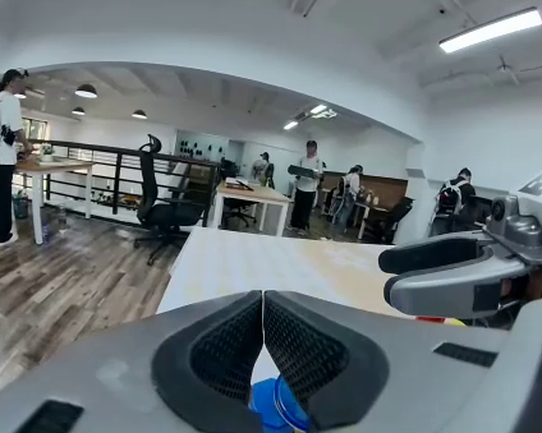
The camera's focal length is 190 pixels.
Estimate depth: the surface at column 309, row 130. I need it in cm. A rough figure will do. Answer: approximately 479 cm
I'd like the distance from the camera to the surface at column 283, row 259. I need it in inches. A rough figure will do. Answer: approximately 23 in
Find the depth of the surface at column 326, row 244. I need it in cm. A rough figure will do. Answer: approximately 81 cm
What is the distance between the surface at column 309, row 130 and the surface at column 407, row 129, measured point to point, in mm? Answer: approximately 2577 mm
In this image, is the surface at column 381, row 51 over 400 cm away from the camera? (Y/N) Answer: N
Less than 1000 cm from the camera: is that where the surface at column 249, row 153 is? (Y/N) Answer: Y
